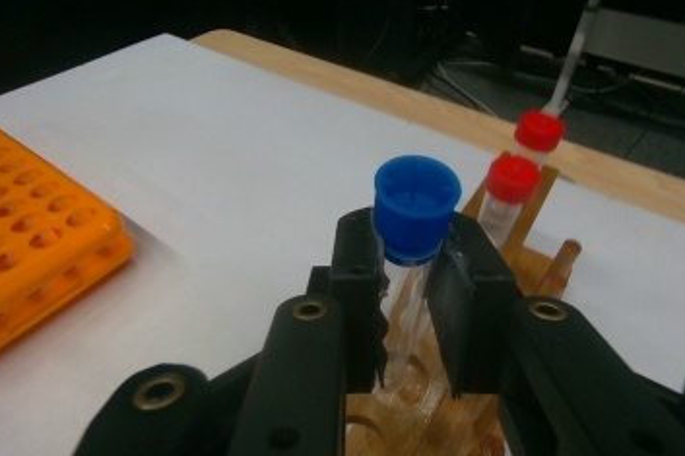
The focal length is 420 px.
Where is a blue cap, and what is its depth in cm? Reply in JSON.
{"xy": [416, 181], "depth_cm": 7.3}
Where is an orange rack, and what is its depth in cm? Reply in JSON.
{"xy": [41, 239], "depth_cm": 25.9}
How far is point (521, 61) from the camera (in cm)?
199.0
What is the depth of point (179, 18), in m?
1.337
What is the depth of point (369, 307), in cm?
6.7
